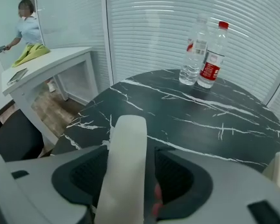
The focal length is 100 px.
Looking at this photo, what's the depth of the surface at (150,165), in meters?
0.143 m.
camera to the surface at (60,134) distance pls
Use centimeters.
87.9 cm.
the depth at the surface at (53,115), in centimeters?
103.0 cm.
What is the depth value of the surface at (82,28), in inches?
18.7 in.
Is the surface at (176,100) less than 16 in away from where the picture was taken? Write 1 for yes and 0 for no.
1
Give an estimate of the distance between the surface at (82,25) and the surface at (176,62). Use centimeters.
70.2 cm.
